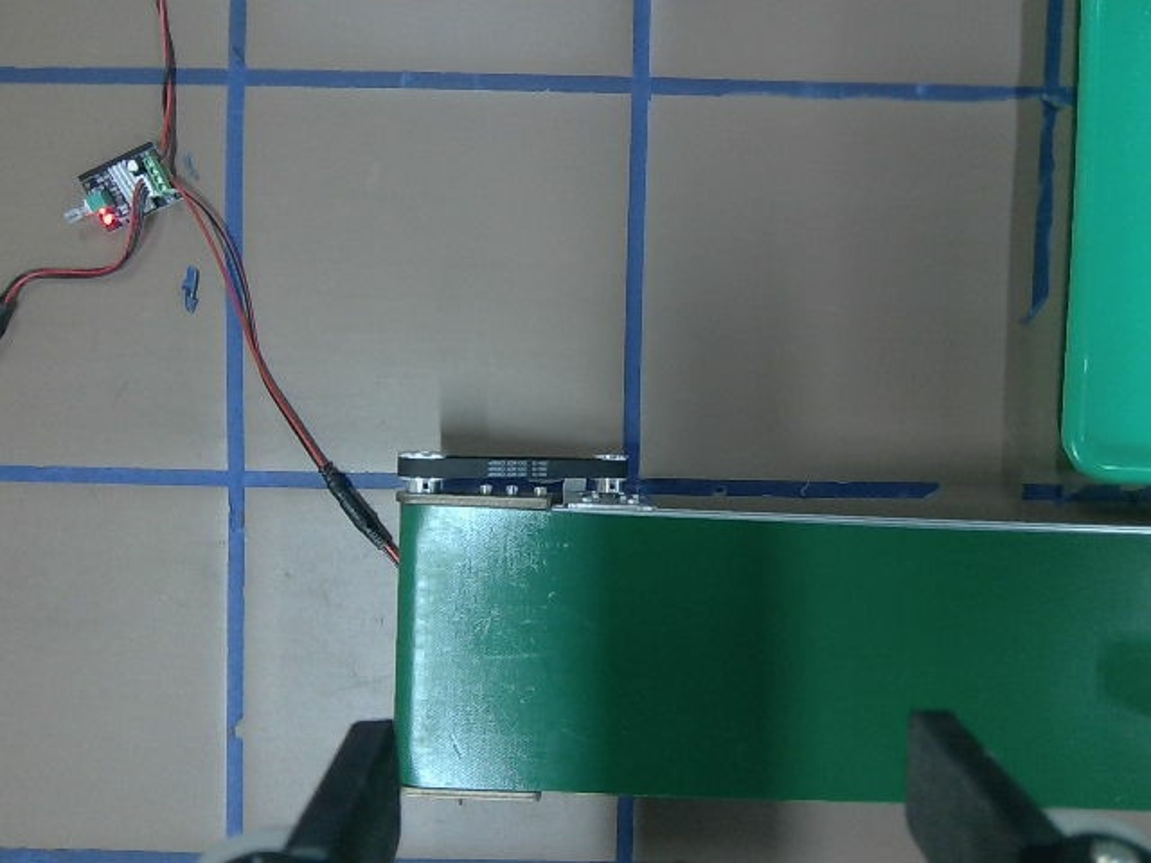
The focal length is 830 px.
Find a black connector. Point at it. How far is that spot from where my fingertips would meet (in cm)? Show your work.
Where the fingertips would meet: pixel (645, 733), depth ~ 16.0 cm
Black connector: pixel (346, 493), depth ~ 50.2 cm
Forward = object depth - fingertip depth = 50.2 - 16.0 = 34.2 cm
Right of the fingertips ~ -15.3 cm
Down from the fingertips ~ -2.2 cm
Straight-line distance = sqrt(forward**2 + right**2 + down**2) = sqrt(34.2**2 + (-15.3)**2 + (-2.2)**2) = 37.5 cm
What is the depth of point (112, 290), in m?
0.50
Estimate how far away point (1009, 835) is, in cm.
11.0
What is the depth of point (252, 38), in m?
0.49
